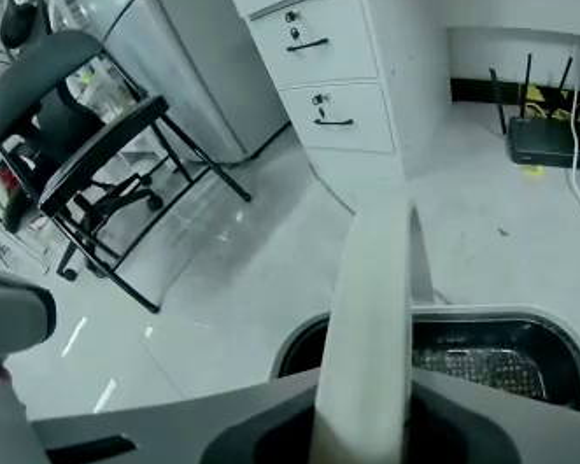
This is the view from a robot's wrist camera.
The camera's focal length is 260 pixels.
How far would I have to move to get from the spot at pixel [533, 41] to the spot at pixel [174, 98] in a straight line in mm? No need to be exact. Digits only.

1199

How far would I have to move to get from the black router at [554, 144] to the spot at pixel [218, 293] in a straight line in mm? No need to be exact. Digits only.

952

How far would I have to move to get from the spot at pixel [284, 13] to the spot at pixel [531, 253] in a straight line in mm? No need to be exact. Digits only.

699

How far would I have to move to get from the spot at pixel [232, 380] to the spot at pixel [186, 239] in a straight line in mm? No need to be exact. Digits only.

532

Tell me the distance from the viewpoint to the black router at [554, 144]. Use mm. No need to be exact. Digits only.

428

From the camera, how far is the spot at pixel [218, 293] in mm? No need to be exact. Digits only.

682

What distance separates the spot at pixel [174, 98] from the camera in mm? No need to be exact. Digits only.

911

